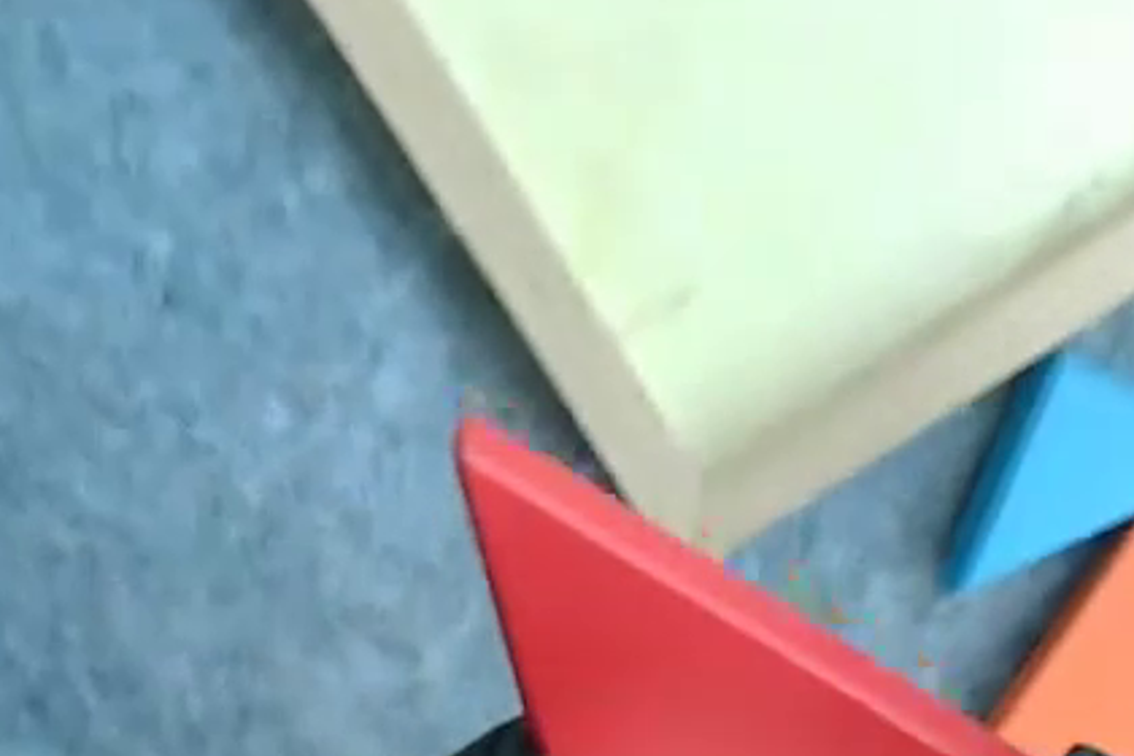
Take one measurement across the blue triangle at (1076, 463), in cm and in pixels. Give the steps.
Physical span ≈ 2.4 cm
Opposite edges: (1031, 368), (1106, 526)
Span in pixels = √((1106 − 1031)² + (526 − 368)²) = 175 px
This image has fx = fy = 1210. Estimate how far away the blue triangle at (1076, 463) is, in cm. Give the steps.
Depth = focal length × physical span / span in pixels = 1210 × 2.4 / 175 = 16.6 cm
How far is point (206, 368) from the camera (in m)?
0.15
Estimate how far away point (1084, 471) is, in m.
0.17
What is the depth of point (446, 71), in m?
0.15
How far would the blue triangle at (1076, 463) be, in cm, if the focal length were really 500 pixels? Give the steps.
Depth = focal length × physical span / span in pixels = 500 × 2.4 / 175 = 6.9 cm
